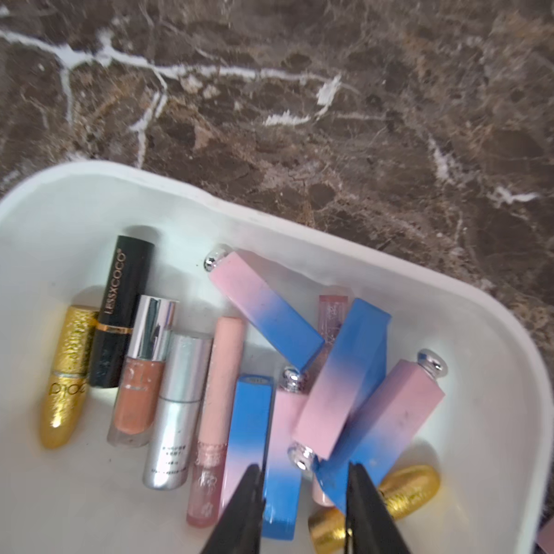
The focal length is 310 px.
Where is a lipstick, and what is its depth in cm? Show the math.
Pixel: (129, 266)
Endpoints: (100, 309), (133, 317)
Apparent size = sqrt((133 - 100)**2 + (317 - 309)**2) = 34 px
True size ~ 1.8 cm
Distance = focal length * true size / apparent size = 310 * 1.8 / 34 = 16.4 cm
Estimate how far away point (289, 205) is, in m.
0.196
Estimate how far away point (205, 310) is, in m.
0.189
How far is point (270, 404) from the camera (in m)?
0.168
